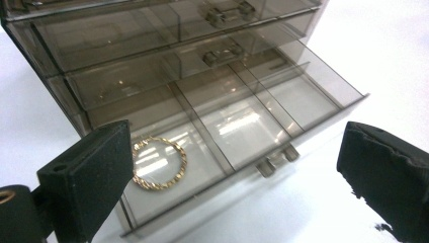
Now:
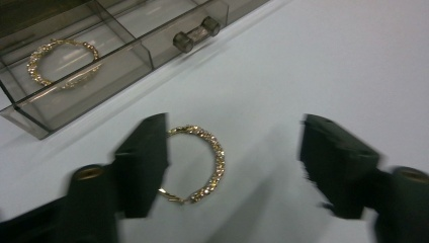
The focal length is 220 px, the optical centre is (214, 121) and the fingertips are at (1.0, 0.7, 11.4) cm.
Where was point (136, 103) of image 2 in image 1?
[215, 219]
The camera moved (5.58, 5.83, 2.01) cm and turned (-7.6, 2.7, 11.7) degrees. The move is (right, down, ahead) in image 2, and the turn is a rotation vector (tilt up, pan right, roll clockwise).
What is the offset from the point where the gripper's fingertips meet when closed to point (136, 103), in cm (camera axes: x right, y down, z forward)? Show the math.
In image 1: (215, 219)
Lens distortion: small
Without the rotation = (215, 219) rotated by (7.6, -2.7, -11.7) degrees = (221, 185)
Disparity in x = 221 − 136 = 85 px
Pixels from centre = 221 − 214 = 7 px
Depth = (focal length × move right − pixels from centre × move ahead) / disparity = (220 × 5.58 − 7 × 2.01) / 85 = (1227.6 − 14.07) / 85 = 1213.53 / 85 = 14.3 cm
Right of the camera = (x − centre x) × depth / focal length = (136 − 214) × 14.3 / 220 = -5.1 cm
Down from the camera = (y − centre y) × depth / focal length = (103 − 121) × 14.3 / 220 = -1.2 cm
Offset = (right, down, depth) − fingertips = (-5.1, -1.2, 14.3) − (1.0, 0.7, 11.4) = (-6.1, -1.9, 2.9) cm
If I closed now, would that point be between the fingertips? no
